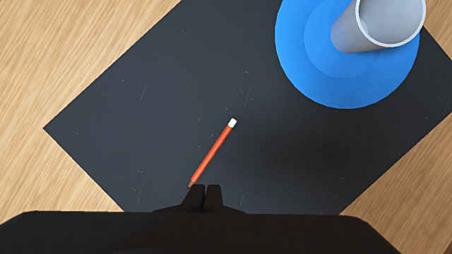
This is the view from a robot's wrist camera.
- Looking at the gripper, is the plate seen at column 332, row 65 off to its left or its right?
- Right.
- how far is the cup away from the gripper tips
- Around 32.9 cm.
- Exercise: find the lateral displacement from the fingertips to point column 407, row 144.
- Right: 25.3 cm.
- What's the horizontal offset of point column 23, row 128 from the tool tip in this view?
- Left: 25.0 cm.
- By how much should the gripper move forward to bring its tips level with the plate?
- Around 24.8 cm.
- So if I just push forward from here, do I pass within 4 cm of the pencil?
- Yes.
